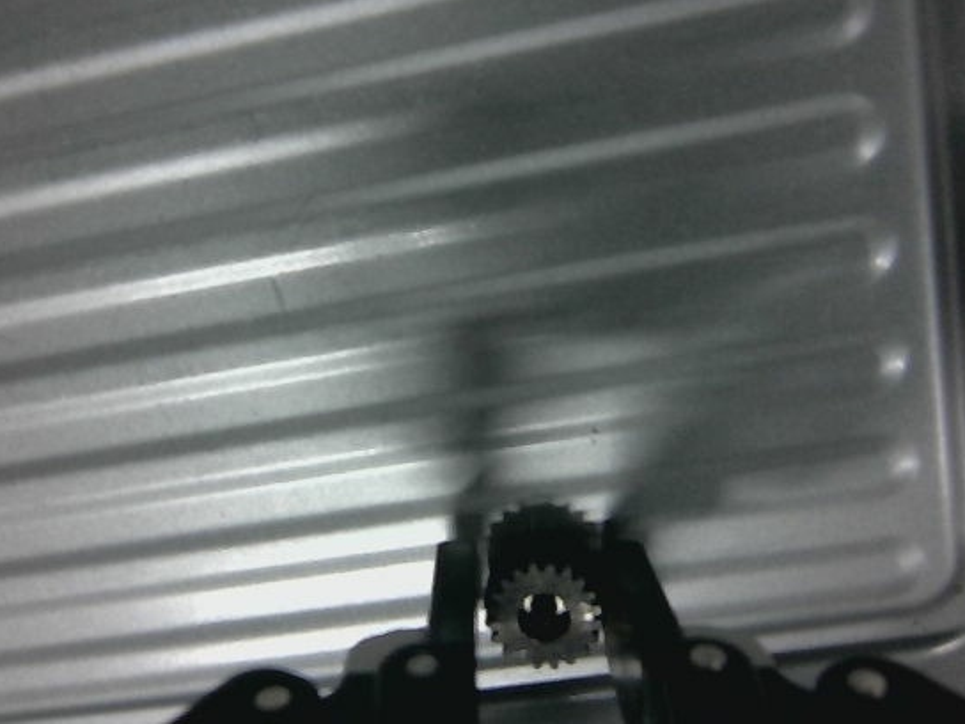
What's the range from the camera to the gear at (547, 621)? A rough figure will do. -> The depth is 6 inches.
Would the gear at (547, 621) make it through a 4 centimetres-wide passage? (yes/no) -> Yes.
